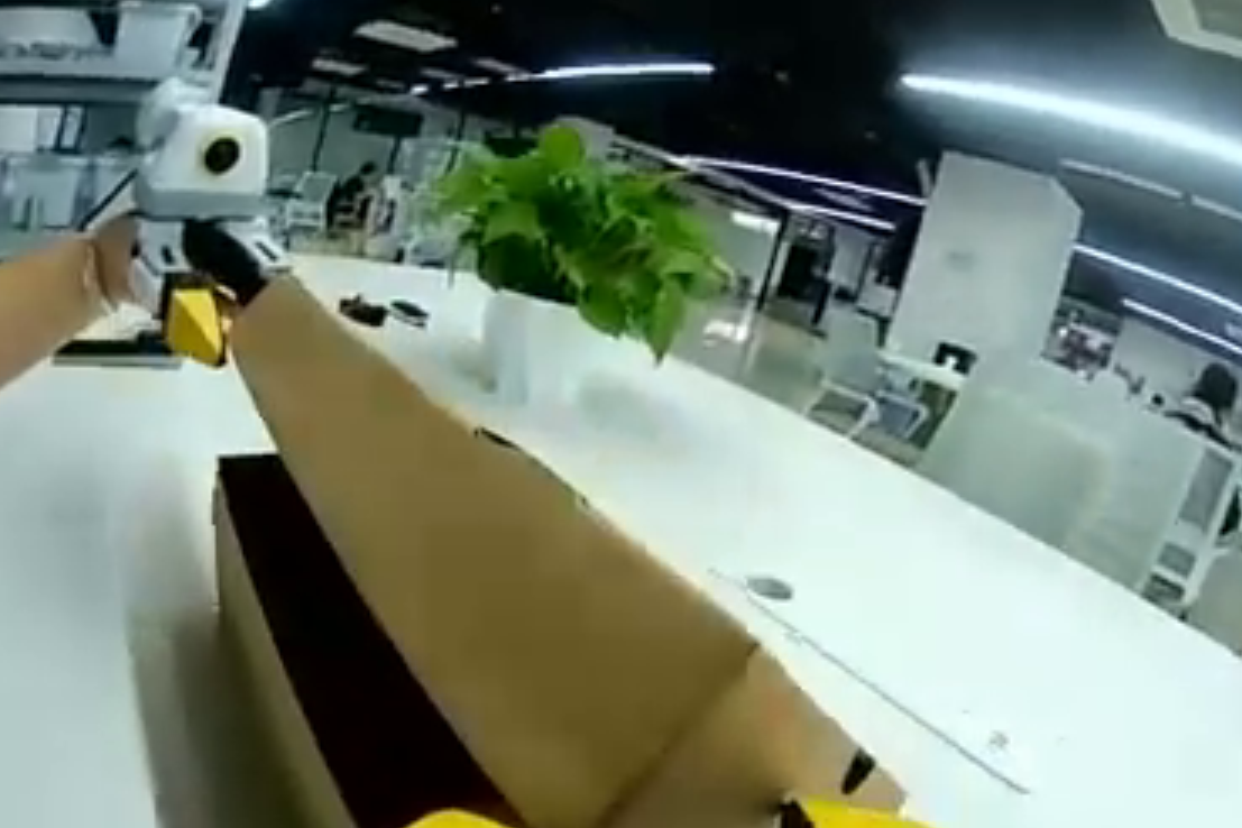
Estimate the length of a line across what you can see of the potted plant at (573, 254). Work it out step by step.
True size ~ 24.1 cm
Endpoints: (493, 286), (687, 210)
Apparent size = sqrt((687 - 493)**2 + (286 - 210)**2) = 208 px
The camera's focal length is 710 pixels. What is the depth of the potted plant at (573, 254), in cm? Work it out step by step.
Depth = focal length * true size / apparent size = 710 * 24.1 / 208 = 82.3 cm
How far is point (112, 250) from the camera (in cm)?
31.6
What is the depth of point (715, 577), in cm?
53.0
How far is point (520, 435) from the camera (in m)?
0.719
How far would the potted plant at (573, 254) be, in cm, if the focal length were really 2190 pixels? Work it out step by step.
Depth = focal length * true size / apparent size = 2190 * 24.1 / 208 = 253.7 cm
